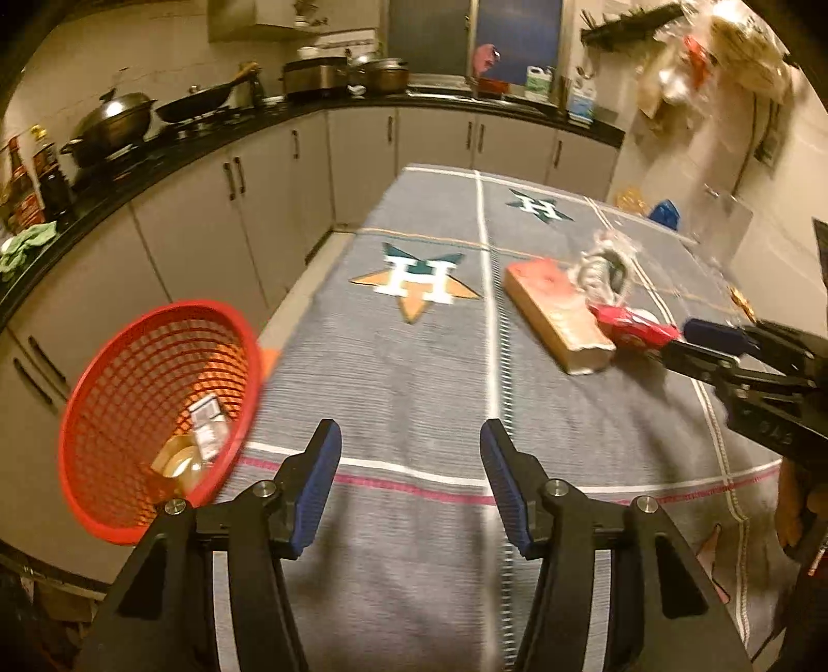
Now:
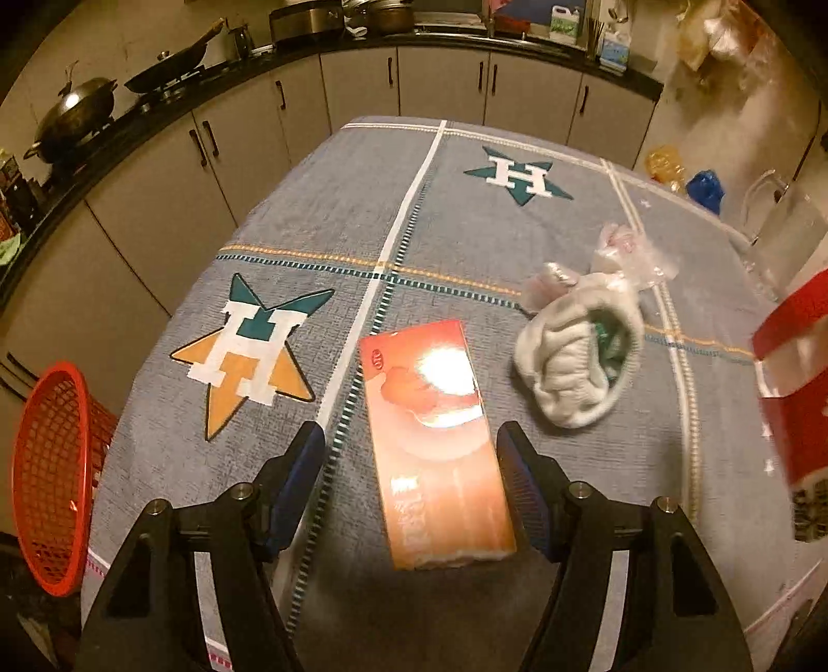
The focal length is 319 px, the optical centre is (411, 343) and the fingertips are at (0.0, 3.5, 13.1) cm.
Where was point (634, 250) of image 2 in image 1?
[619, 239]
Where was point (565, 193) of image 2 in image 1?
[568, 217]
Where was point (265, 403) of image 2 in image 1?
[447, 302]
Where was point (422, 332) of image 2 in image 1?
[536, 261]
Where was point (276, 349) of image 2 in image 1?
[442, 278]
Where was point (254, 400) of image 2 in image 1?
[438, 301]
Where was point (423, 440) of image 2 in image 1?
[559, 301]
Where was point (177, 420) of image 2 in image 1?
[375, 314]
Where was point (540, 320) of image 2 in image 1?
[577, 265]
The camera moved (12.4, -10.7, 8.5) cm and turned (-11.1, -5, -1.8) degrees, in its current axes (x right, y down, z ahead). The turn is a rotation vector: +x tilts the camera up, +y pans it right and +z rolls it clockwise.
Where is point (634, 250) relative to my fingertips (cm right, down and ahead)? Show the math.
Same point in image 1: (619, 239)
Lens distortion: too large to triangulate
Estimated depth ≈ 14.5 cm
Right of the camera ≈ 12.9 cm
Down from the camera ≈ -5.4 cm
Offset = (right, down, depth) − fingertips = (12.9, -5.4, 14.5) − (0.0, 3.5, 13.1) = (12.9, -8.9, 1.4) cm
Is that point where the fingertips would close? no
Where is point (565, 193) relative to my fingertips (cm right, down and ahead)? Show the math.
Same point in image 1: (568, 217)
Lens distortion: too large to triangulate
Estimated depth ≈ 25.1 cm
Right of the camera ≈ 14.5 cm
Down from the camera ≈ -14.1 cm
Offset = (right, down, depth) − fingertips = (14.5, -14.1, 25.1) − (0.0, 3.5, 13.1) = (14.5, -17.6, 12.0) cm
Is that point where the fingertips would close? no
